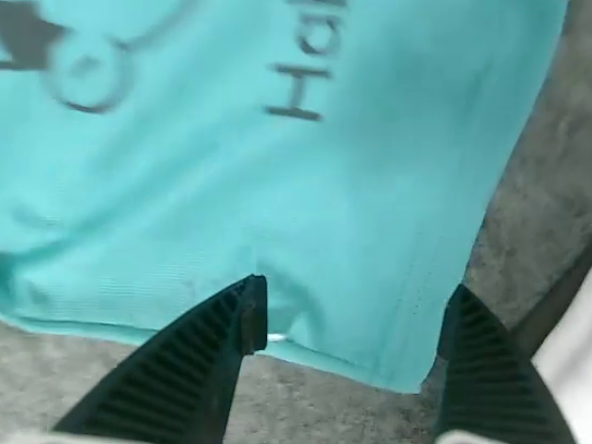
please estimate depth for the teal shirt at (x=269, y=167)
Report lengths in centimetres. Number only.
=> 16.9
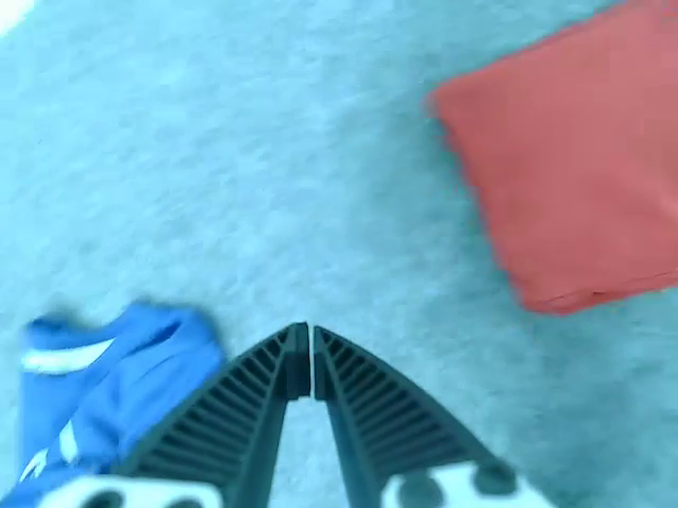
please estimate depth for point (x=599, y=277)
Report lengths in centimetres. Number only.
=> 27.0
